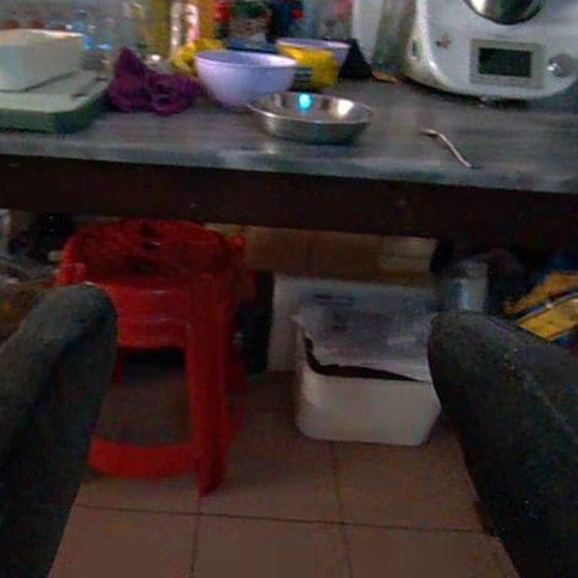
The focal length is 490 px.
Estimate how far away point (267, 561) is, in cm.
86.9
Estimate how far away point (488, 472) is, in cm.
7.8
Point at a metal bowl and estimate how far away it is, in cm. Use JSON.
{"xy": [342, 125], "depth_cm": 53.4}
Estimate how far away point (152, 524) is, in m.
0.912
